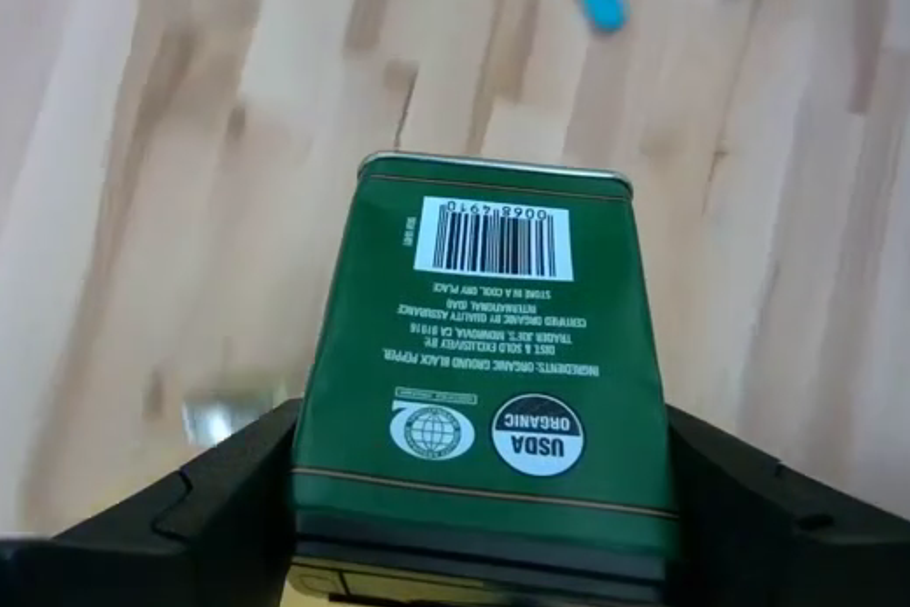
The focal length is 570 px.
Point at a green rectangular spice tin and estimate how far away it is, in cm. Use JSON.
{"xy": [482, 480], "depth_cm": 7.7}
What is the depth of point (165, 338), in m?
0.278
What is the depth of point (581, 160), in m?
0.311
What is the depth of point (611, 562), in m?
0.072
